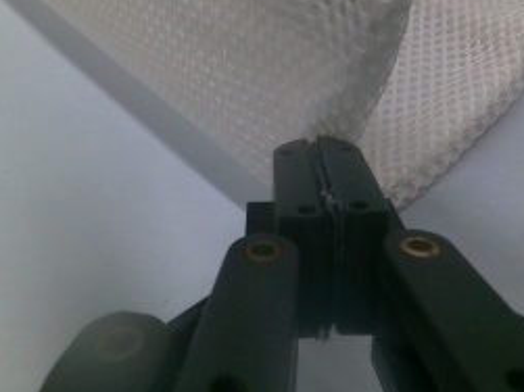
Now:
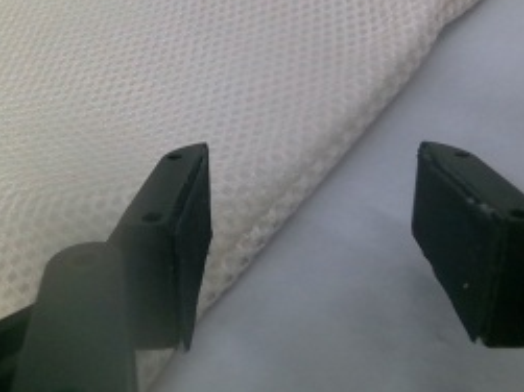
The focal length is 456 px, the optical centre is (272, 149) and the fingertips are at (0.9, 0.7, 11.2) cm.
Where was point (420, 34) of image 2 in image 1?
[523, 65]
